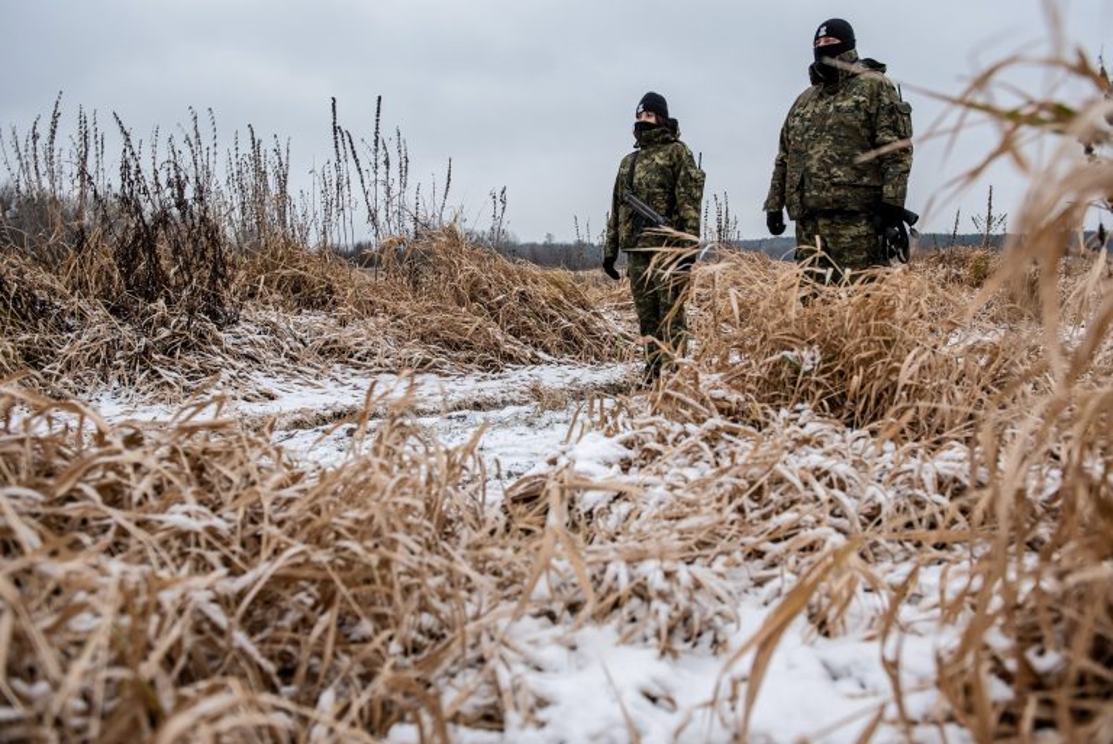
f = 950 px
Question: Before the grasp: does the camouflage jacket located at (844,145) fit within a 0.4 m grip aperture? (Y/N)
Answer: N

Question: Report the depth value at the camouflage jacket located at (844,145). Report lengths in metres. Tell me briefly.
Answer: Roughly 4.93 m.

